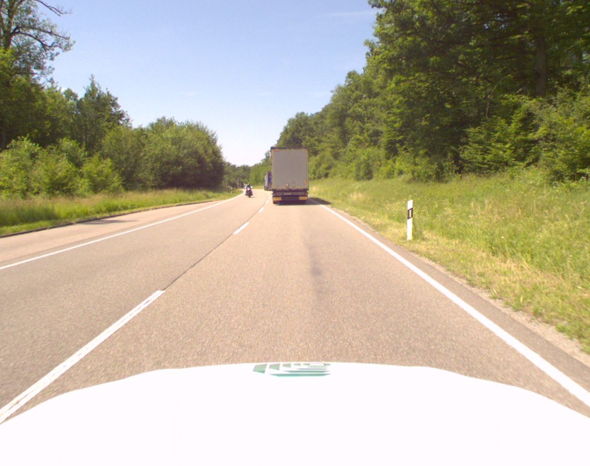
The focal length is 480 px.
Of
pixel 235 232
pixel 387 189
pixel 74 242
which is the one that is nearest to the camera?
pixel 74 242

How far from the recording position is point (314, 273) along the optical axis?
8.15 metres

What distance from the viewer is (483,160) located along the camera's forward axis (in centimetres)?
2830

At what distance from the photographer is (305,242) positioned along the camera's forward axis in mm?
12469

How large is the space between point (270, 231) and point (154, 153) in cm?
4071

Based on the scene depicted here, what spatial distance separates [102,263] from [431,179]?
2605cm

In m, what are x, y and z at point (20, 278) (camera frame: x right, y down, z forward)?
(-4.73, 0.75, 8.28)

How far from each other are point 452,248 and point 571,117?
7.43 m

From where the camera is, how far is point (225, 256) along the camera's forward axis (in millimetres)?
10343

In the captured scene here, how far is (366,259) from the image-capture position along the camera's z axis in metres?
9.72

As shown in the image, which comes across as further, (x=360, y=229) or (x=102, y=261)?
(x=360, y=229)

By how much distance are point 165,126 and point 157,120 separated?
1.51 meters

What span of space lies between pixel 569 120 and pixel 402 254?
1142 centimetres

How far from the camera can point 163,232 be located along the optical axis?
1591 centimetres

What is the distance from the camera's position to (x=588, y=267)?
7325 mm

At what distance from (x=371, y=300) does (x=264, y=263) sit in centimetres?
341

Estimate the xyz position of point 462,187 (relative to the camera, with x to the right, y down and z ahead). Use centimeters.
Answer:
(903, -247, 2606)

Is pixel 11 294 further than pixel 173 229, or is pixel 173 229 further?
pixel 173 229

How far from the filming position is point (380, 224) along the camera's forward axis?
55.0ft

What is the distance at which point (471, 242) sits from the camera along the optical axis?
11875 millimetres

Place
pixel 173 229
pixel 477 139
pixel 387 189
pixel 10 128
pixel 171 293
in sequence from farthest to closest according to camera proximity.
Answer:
pixel 10 128
pixel 387 189
pixel 477 139
pixel 173 229
pixel 171 293

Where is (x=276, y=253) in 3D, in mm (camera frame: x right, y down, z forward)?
(-408, 409, 10493)
